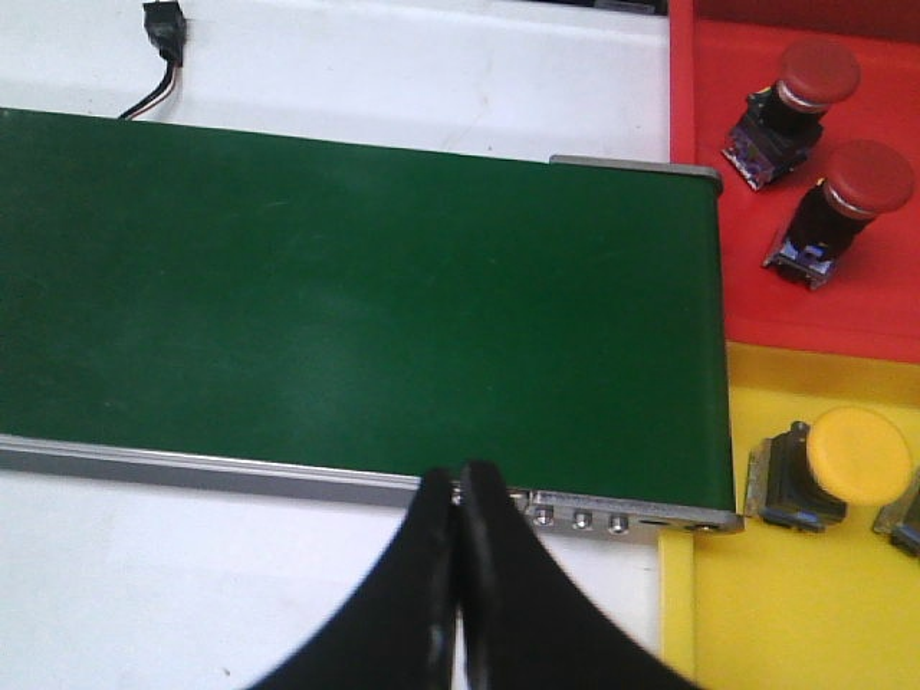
### Is the shallow red plastic tray or is the yellow button at (857,452) the farther one from the camera? Use a full sentence.
As for the shallow red plastic tray and the yellow button at (857,452), the farther away is the shallow red plastic tray.

